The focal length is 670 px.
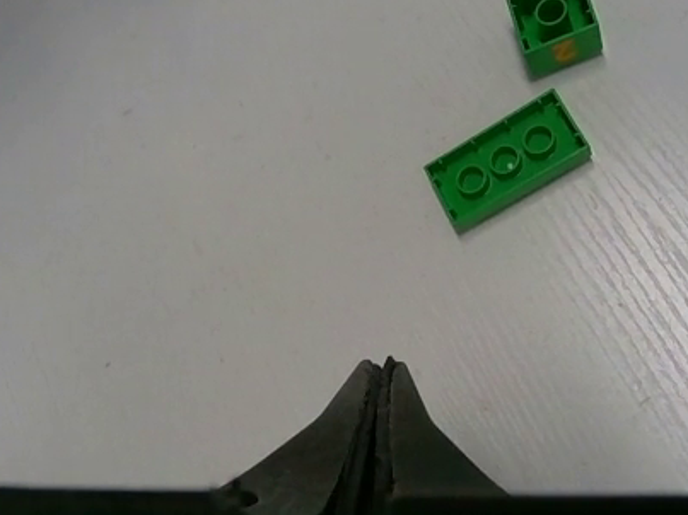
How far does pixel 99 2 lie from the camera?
43.7cm

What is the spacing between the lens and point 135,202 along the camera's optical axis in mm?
381

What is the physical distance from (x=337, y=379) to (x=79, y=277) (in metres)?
0.173

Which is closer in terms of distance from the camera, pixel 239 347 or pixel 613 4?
pixel 613 4

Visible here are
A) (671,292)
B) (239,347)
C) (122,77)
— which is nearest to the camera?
(671,292)

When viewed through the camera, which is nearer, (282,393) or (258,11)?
(282,393)

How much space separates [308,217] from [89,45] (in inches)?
8.02

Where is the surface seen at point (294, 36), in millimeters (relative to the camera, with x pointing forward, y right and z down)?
(360, -25, -114)

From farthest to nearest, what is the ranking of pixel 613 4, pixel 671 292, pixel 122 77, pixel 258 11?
1. pixel 122 77
2. pixel 258 11
3. pixel 613 4
4. pixel 671 292

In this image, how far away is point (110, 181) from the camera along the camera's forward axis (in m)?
0.394

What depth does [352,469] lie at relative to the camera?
86mm

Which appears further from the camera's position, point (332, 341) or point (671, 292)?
point (332, 341)

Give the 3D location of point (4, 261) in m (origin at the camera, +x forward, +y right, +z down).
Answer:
(0.418, -0.201, 0.003)

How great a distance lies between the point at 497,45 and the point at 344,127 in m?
0.082

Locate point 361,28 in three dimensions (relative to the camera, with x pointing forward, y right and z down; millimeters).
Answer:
(342, 9, -114)

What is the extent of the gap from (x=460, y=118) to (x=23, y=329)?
0.894 feet

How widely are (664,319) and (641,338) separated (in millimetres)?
11

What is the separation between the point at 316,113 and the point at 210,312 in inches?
4.42

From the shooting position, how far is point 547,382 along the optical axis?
257mm

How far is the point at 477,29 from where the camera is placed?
1.024ft

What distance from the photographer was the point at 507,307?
0.272m

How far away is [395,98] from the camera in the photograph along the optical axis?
32.3 centimetres

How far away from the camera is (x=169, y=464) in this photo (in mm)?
328
